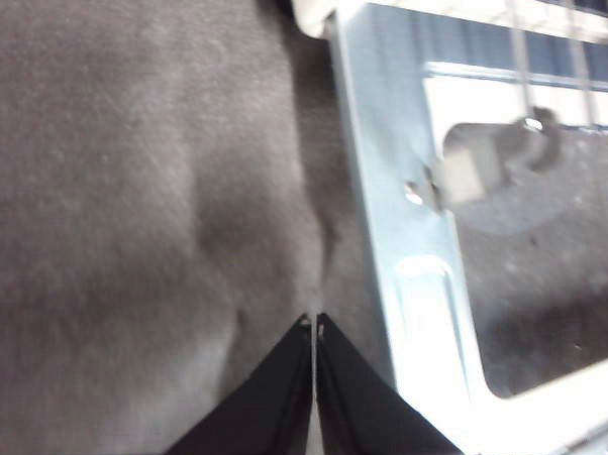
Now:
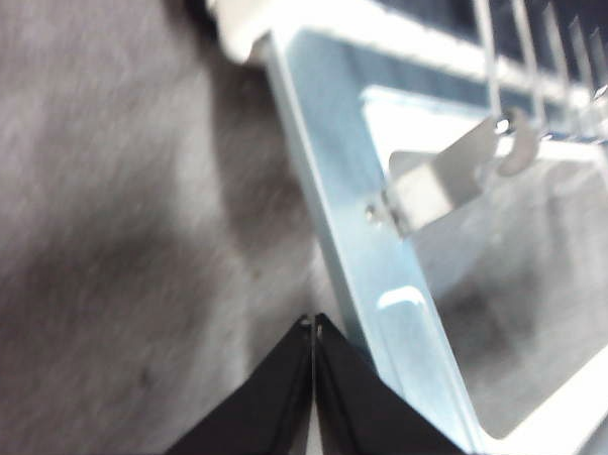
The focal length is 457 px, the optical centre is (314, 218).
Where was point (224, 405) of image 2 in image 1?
on the gripper
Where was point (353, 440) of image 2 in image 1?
on the gripper
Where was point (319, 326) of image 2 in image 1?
on the gripper
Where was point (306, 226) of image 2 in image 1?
hidden
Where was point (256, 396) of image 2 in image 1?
on the gripper
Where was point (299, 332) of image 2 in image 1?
on the gripper
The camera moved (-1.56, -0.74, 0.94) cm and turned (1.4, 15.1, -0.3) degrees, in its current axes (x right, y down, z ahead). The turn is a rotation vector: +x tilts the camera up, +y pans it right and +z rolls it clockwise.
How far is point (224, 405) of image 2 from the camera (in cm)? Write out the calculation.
Same point in image 1: it moves with the camera, so can't triangulate
Depth: about 8.6 cm
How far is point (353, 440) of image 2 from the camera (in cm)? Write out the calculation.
Same point in image 1: it moves with the camera, so can't triangulate
Depth: about 7.7 cm
